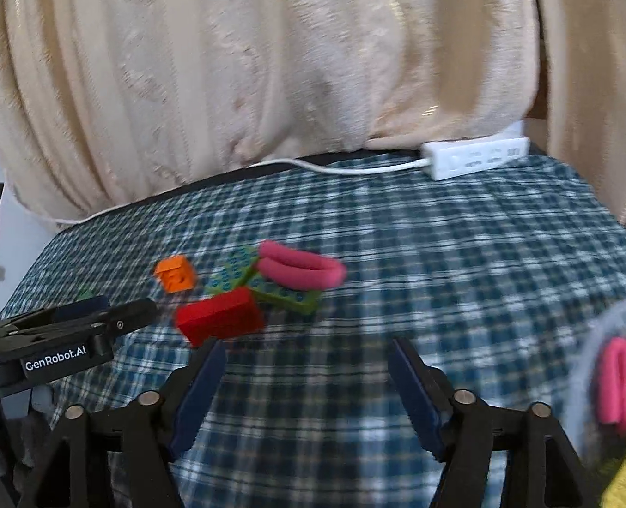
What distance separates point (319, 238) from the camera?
Approximately 0.292m
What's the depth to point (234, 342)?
Approximately 0.212m
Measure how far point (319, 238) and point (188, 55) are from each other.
Approximately 0.360m
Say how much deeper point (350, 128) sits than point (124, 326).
Approximately 0.227m
